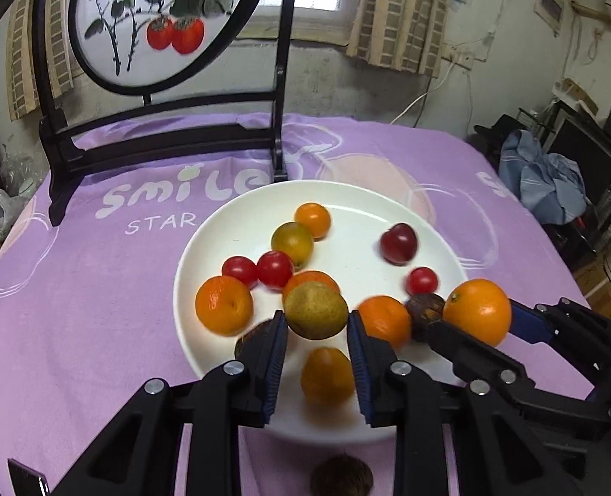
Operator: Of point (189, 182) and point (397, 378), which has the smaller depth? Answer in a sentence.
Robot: Point (397, 378) is nearer the lens.
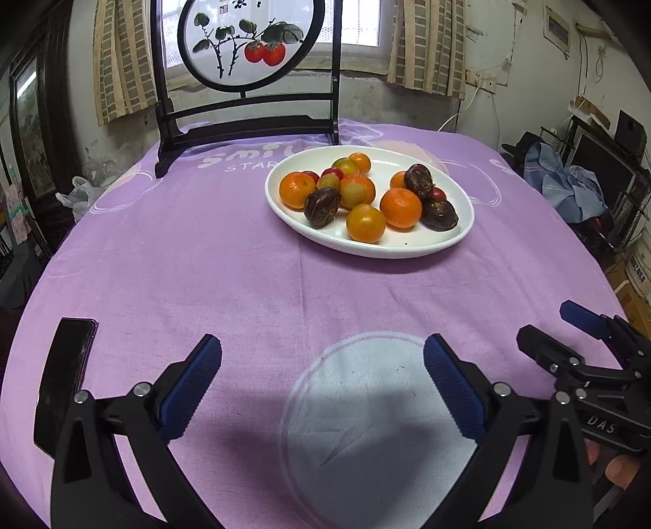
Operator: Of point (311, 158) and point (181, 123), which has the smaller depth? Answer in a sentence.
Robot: Point (311, 158) is nearer the lens.
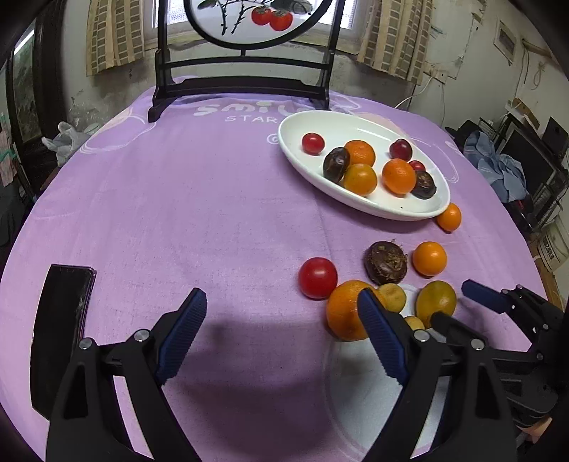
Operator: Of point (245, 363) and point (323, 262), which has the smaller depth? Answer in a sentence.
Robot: Point (245, 363) is nearer the lens.
